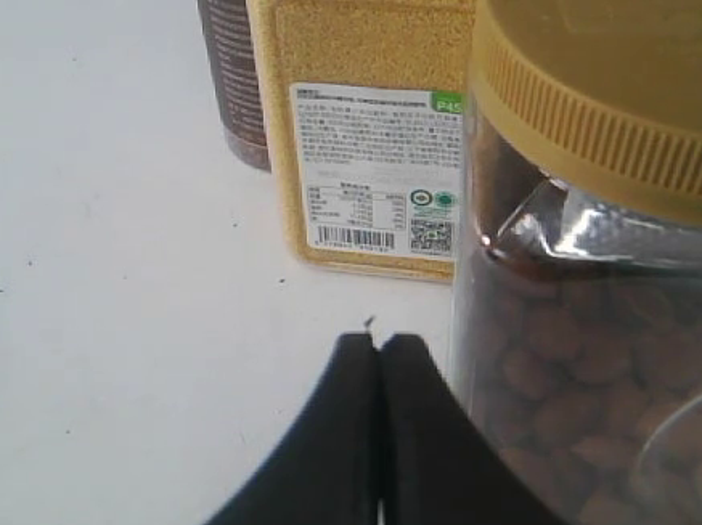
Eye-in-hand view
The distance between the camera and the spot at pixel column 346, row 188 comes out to 27.2 centimeters.
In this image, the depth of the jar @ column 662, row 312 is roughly 15.4 centimeters.
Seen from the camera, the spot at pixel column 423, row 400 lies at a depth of 9.6 centimeters.
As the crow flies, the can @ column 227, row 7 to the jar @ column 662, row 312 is 20.4 centimeters.
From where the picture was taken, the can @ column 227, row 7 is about 29.1 centimeters away.
